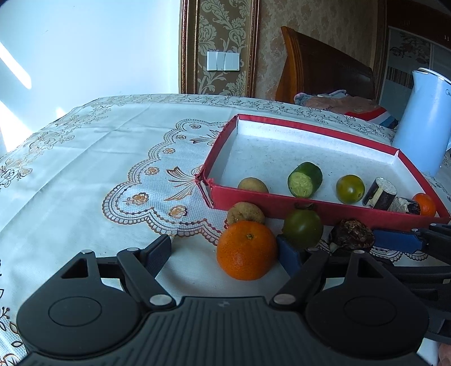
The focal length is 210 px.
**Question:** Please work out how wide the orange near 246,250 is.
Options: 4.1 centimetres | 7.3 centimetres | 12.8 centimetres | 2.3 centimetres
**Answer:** 4.1 centimetres

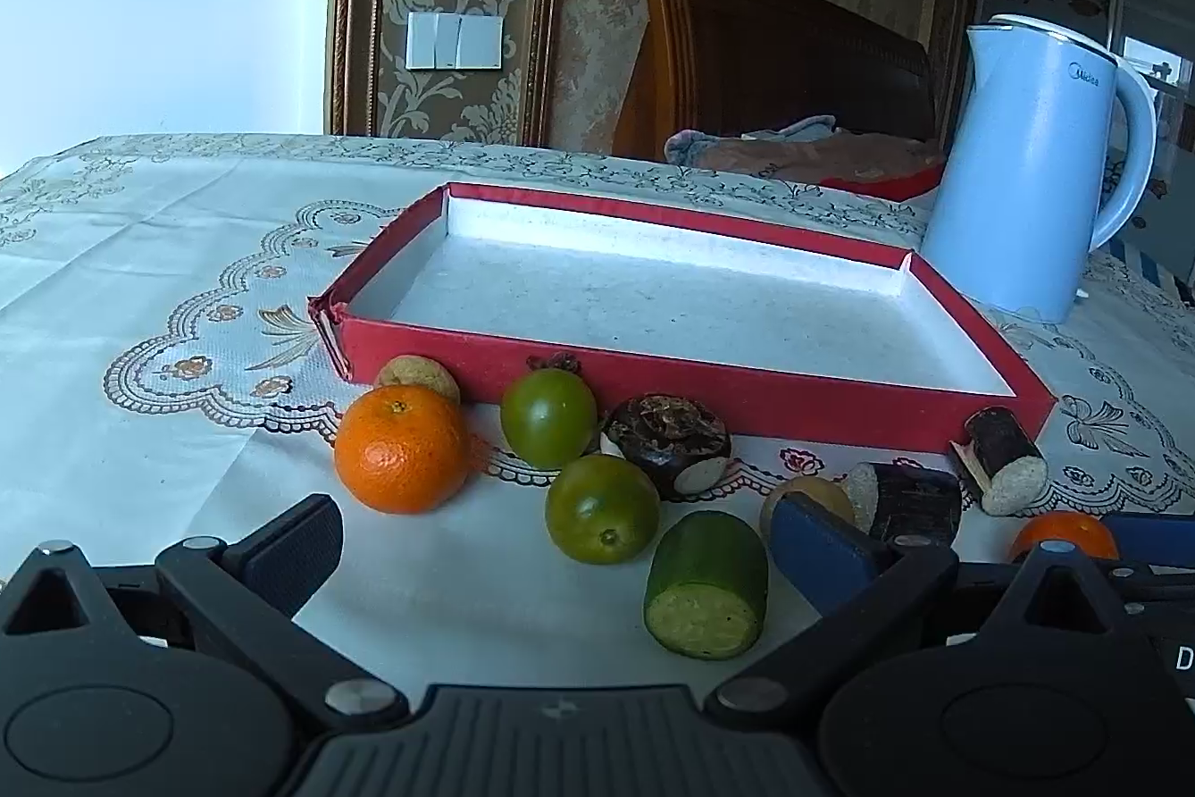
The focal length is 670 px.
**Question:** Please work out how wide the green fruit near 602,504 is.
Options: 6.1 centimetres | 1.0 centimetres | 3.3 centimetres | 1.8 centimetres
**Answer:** 3.3 centimetres

